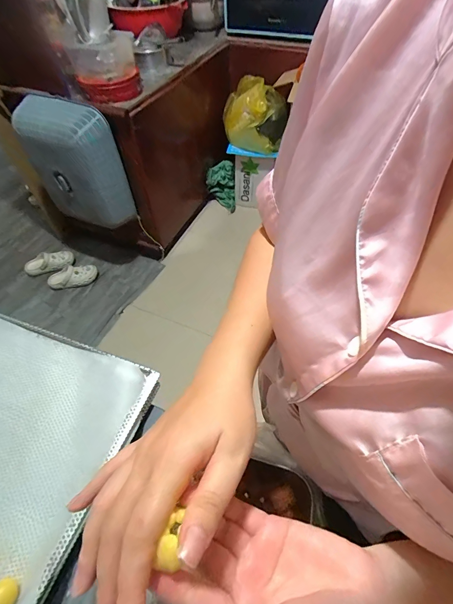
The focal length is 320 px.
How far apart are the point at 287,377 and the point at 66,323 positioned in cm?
154.6

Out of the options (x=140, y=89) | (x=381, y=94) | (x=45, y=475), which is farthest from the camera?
(x=140, y=89)

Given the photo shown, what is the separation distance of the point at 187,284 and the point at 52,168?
33.21 inches

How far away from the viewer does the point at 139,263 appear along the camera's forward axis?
1772 mm

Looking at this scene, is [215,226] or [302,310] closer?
[302,310]

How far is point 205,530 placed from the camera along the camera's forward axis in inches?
6.70

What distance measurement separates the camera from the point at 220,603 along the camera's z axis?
0.157 m

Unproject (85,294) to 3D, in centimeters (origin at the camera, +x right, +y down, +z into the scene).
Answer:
(-75.3, -3.9, 170.4)

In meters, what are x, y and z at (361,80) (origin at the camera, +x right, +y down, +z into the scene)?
(0.074, -0.122, 0.171)

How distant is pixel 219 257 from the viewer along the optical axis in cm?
194.6

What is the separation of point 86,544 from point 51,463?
28.2 cm

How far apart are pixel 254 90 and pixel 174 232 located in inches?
32.16

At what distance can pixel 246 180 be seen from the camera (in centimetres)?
184.0

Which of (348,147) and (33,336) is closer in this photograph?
(348,147)

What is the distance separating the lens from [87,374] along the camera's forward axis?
493 mm

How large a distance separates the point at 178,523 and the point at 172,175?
1.713 m

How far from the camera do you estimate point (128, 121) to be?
1176 mm

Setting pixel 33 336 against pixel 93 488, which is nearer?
pixel 93 488

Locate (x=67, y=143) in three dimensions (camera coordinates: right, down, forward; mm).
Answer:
(-600, -596, 1192)

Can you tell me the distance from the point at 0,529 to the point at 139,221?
4.512ft

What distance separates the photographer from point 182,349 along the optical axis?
1.738 metres

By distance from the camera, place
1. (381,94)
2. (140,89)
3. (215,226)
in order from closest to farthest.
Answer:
(381,94), (140,89), (215,226)

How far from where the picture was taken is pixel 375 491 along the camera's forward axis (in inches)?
7.62
